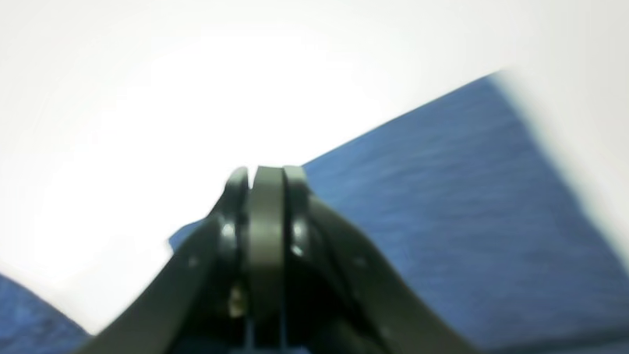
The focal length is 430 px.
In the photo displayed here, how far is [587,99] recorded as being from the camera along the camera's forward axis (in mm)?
191

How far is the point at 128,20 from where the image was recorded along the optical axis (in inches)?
7.71

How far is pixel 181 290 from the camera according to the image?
73 mm

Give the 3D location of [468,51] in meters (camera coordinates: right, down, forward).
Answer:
(0.068, -0.055, 0.197)

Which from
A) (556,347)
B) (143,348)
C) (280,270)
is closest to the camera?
(143,348)

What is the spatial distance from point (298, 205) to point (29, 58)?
0.16 m

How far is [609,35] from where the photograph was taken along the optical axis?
202 millimetres

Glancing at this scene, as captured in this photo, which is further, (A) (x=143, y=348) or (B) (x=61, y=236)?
(B) (x=61, y=236)

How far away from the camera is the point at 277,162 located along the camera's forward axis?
0.18 meters

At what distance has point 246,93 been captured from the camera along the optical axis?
0.19 meters

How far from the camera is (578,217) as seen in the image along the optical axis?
17.5 centimetres

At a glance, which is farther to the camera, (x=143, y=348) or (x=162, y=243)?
(x=162, y=243)

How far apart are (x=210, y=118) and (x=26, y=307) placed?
104 mm

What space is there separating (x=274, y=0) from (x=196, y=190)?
94 mm

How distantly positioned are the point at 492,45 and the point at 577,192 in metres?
0.07

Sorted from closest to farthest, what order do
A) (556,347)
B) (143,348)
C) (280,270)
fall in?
1. (143,348)
2. (280,270)
3. (556,347)

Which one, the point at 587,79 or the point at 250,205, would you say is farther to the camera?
the point at 587,79

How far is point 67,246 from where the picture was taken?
0.542 feet

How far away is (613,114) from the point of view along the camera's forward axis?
19.0 centimetres

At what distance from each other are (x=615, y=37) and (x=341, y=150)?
0.14 meters

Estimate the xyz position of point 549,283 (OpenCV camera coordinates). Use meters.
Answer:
(0.092, 0.042, 0.167)

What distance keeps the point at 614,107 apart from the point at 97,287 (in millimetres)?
228

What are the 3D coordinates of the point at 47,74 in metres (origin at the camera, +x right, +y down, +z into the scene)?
(-0.117, -0.044, 0.187)
